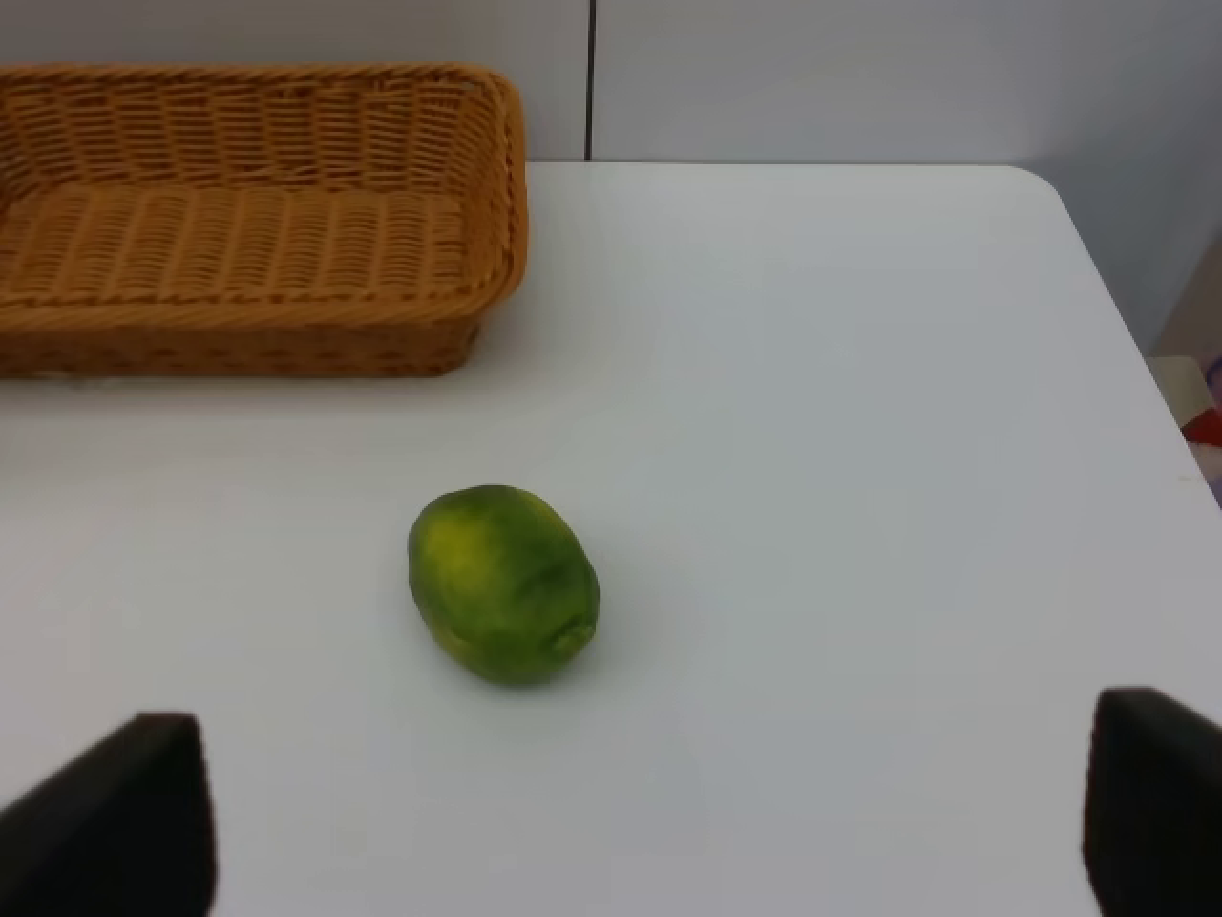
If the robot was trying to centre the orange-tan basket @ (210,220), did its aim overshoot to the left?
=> No
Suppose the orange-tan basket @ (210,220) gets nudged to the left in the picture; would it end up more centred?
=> No
